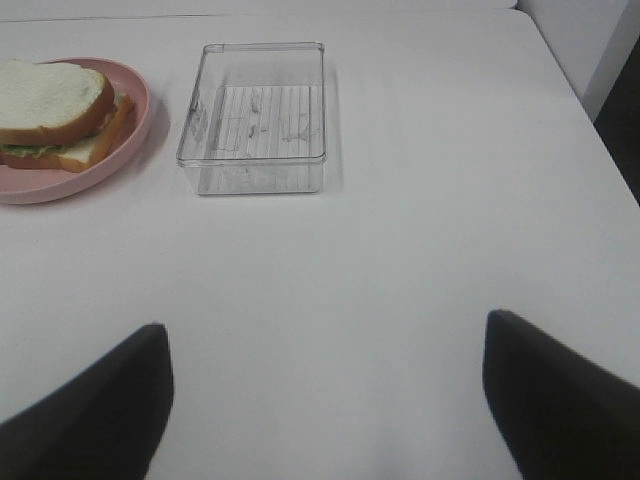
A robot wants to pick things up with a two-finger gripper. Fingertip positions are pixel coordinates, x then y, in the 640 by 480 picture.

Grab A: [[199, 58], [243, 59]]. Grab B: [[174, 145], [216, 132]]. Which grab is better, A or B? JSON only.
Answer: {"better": "B", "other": "finger_hits_object"}

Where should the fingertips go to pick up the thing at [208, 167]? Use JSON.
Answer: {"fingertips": [[172, 123], [223, 125]]}

